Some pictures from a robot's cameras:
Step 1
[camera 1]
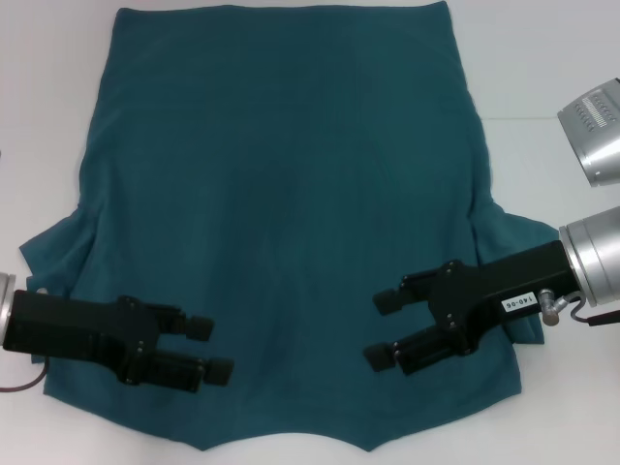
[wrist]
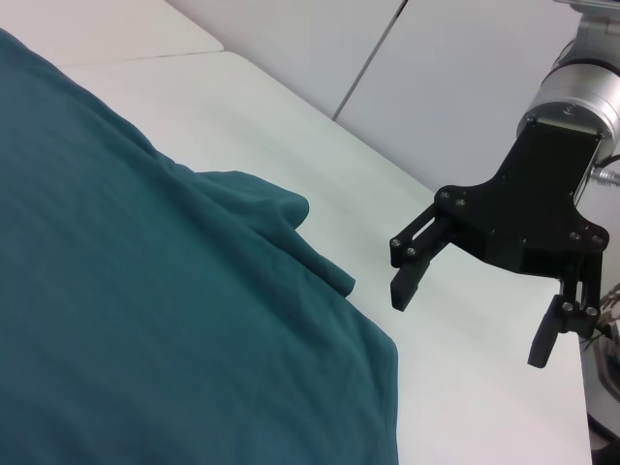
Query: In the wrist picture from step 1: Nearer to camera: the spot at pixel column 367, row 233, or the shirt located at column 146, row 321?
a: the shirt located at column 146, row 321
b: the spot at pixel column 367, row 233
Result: a
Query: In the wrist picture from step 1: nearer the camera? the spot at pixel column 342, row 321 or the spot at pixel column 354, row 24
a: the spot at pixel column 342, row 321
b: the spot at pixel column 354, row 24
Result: a
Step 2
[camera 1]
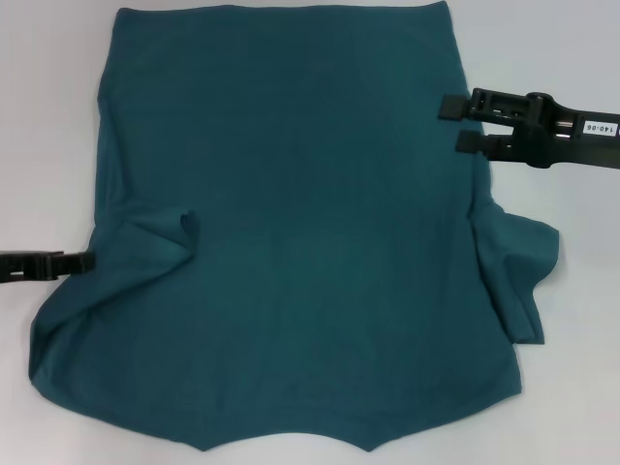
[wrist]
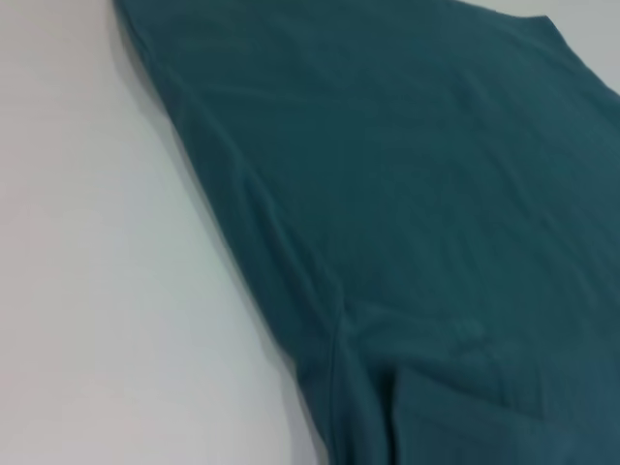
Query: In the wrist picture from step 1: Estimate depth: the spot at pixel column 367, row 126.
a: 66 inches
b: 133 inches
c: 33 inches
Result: c
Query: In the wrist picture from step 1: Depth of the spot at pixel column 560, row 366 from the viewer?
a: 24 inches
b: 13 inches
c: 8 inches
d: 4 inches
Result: a
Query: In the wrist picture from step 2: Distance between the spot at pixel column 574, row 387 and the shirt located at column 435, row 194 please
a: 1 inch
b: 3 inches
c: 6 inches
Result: c
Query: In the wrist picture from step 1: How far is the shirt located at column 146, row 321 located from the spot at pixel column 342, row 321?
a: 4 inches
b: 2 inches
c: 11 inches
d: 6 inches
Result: d
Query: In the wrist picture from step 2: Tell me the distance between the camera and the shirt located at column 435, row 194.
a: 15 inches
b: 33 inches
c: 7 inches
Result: a
